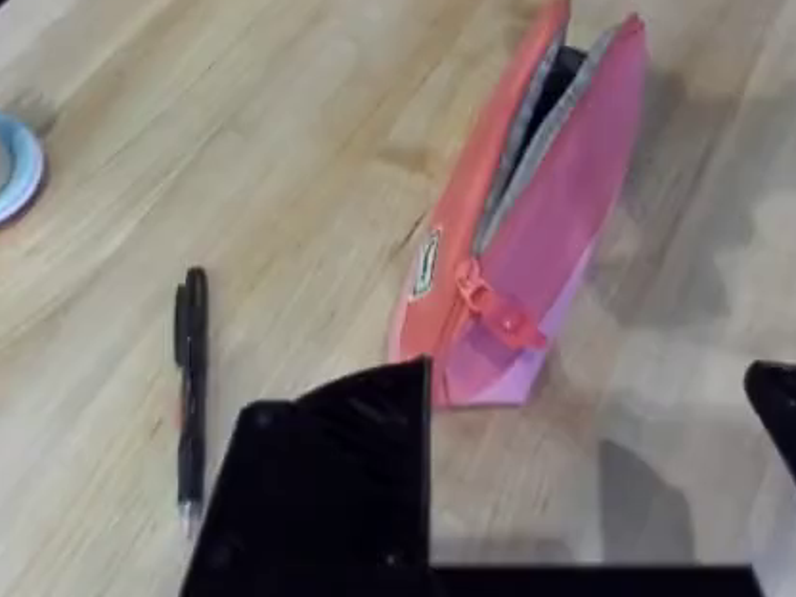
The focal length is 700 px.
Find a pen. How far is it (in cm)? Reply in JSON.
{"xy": [194, 291], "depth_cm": 37.2}
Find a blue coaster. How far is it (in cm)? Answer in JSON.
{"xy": [14, 196], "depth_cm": 38.3}
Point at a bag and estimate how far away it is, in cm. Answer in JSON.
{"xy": [534, 188], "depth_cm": 31.5}
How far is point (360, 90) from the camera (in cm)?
44.1
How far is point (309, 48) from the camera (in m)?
0.452
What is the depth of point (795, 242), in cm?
41.4
